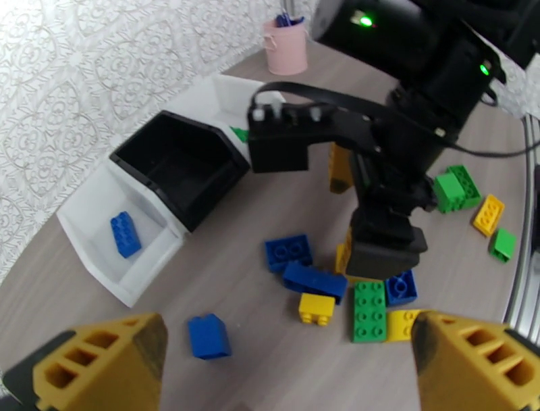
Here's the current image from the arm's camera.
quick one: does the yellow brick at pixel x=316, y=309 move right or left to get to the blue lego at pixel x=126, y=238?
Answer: left
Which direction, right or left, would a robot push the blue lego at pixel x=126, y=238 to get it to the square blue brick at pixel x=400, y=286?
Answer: right
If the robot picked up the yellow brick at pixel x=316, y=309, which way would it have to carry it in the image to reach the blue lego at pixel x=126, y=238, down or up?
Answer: up
